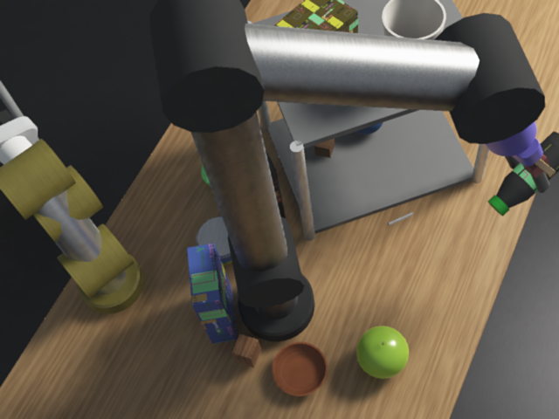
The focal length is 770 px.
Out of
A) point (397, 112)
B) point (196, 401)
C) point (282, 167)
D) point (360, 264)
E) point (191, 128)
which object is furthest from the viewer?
point (282, 167)

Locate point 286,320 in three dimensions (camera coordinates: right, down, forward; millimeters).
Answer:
(11, 182, 1258)

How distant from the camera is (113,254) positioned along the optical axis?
48.81 inches

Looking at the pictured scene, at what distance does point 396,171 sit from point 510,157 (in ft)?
1.152

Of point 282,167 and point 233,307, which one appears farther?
point 282,167

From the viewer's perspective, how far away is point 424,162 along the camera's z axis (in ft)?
4.604

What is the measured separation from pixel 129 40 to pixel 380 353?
1.916 m

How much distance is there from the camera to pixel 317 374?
4.071 ft

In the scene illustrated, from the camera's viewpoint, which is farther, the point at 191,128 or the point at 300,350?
the point at 300,350

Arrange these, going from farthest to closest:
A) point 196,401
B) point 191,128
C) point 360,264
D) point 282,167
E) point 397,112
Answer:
point 282,167, point 360,264, point 196,401, point 397,112, point 191,128

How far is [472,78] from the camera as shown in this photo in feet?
2.629

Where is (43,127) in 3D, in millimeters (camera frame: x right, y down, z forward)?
(-799, -276, 2610)

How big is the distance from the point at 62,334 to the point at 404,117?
0.734 m

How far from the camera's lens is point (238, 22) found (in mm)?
730

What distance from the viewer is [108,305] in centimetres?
130.5

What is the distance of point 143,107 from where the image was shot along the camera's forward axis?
260.8 cm

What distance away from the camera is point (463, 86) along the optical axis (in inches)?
31.55

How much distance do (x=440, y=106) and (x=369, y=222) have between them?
1.869ft

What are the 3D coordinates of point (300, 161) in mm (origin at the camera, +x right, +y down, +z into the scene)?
(30, -71, 1136)

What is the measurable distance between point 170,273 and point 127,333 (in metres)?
0.126

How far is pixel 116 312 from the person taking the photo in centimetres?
133.4

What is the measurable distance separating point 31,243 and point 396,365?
1.545m
